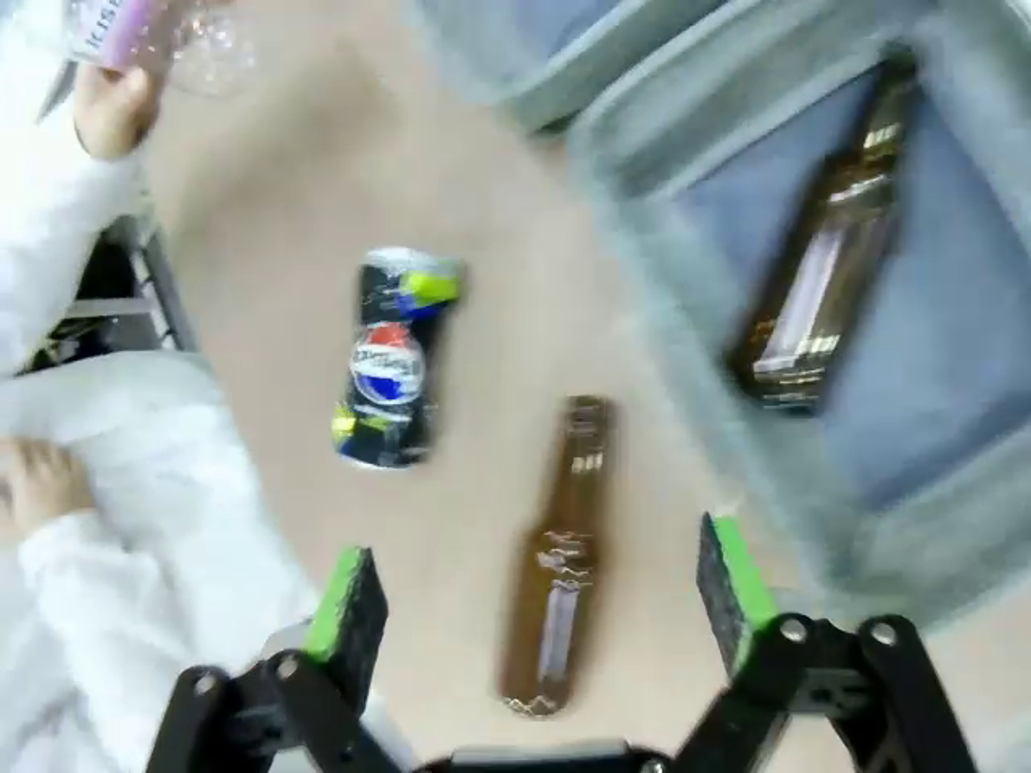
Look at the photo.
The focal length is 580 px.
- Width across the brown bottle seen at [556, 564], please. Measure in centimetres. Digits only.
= 4
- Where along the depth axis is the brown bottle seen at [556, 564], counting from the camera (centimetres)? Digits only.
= 31
